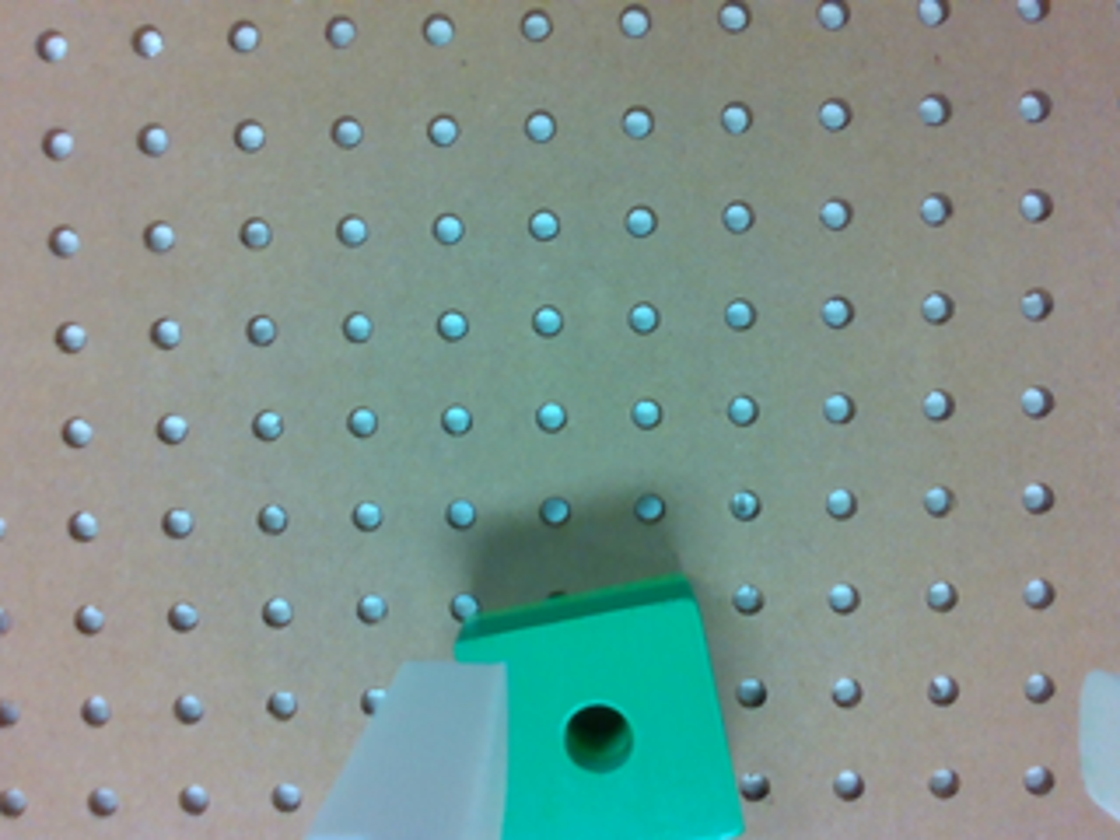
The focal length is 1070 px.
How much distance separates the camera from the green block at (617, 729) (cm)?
Approx. 27.0 cm.

